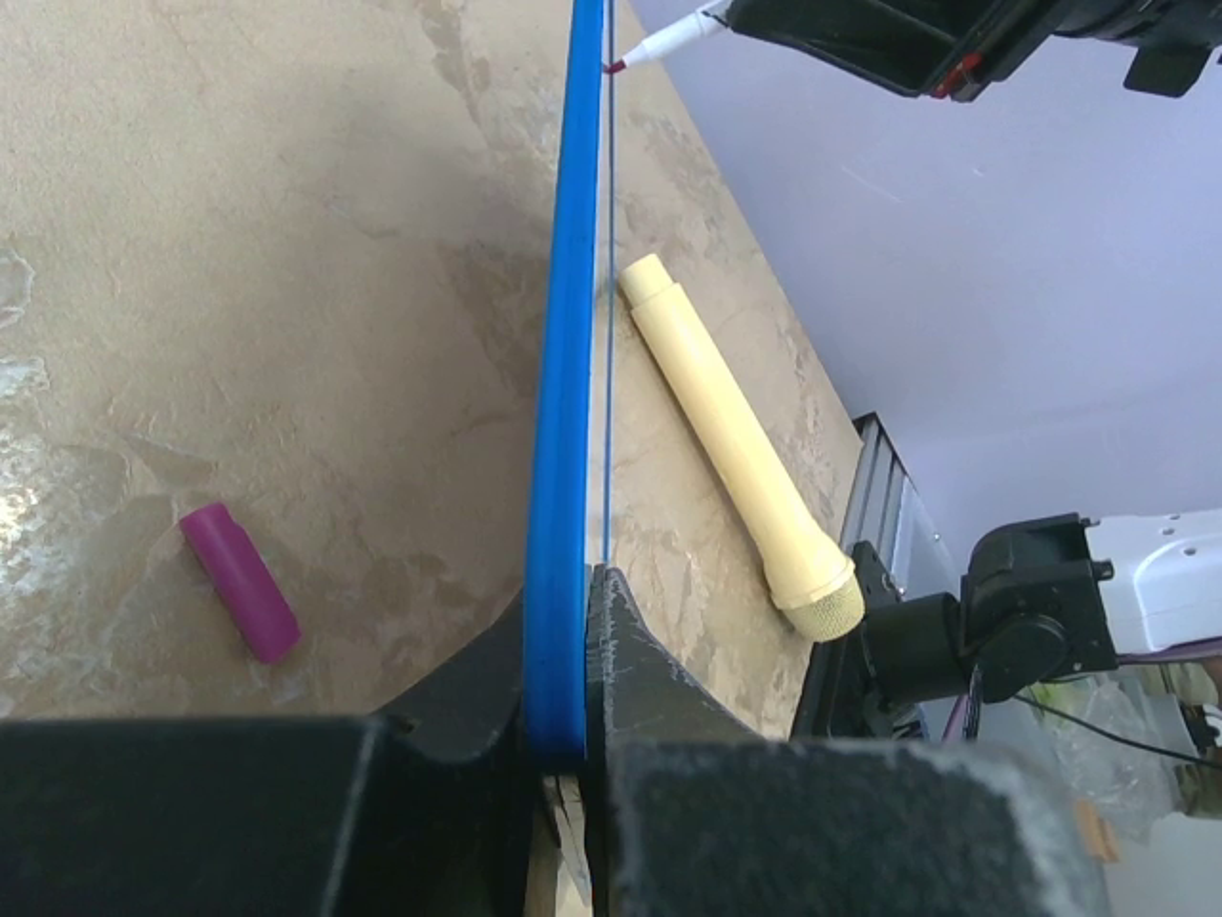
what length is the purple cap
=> around 0.042 m
